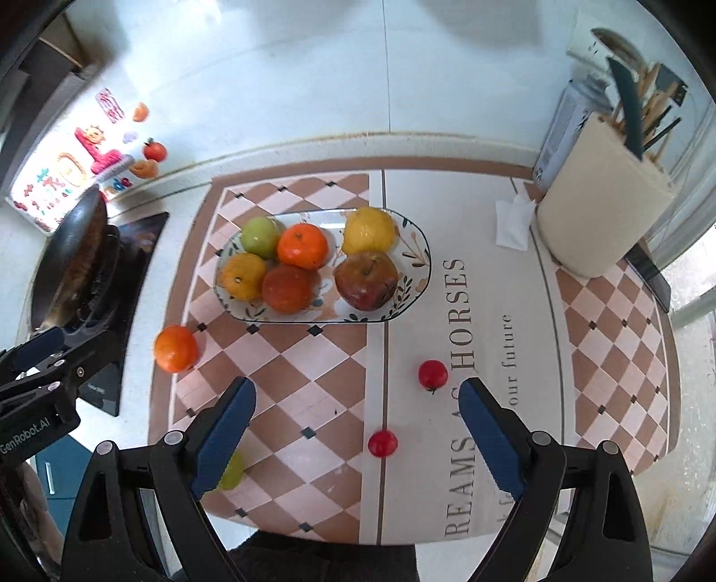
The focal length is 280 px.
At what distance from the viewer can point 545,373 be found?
0.277m

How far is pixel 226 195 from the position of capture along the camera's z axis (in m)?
0.441

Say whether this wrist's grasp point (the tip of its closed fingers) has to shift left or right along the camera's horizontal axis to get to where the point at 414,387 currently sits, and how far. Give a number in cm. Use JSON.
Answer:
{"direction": "right", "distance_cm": 6.4}

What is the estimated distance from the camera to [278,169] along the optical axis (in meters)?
0.444

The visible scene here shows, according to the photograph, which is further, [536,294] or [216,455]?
[536,294]

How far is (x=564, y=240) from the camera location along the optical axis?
298 millimetres

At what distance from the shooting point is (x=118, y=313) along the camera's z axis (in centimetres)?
37.1

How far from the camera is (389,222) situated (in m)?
0.309

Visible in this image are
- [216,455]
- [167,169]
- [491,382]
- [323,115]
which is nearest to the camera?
[216,455]

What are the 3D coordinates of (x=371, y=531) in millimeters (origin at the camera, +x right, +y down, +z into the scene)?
(17, 254, 233)

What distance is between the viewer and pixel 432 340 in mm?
310

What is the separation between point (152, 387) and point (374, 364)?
0.332 m

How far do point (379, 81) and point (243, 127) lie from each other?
23.6cm

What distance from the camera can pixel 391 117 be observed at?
36.5 cm

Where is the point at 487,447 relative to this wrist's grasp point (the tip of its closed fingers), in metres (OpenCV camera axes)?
(0.047, 0.015, -0.047)

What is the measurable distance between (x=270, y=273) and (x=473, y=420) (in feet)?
0.852

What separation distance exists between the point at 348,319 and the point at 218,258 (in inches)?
9.39

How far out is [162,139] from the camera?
0.351 m

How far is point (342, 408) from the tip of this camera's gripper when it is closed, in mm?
182

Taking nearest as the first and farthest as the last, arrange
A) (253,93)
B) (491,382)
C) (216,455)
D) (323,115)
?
(216,455)
(491,382)
(253,93)
(323,115)

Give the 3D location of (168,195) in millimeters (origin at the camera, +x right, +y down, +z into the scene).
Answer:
(-417, -243, 478)

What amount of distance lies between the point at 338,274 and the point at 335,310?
1.97 inches

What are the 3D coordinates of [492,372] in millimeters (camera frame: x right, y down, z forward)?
(158, 79, 288)

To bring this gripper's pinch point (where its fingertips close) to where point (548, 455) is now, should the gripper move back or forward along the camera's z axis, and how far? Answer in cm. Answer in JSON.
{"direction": "back", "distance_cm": 7.0}

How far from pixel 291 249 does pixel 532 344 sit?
1.041 ft

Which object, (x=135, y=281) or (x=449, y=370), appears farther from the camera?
(x=135, y=281)

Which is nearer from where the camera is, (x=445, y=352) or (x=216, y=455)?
(x=216, y=455)
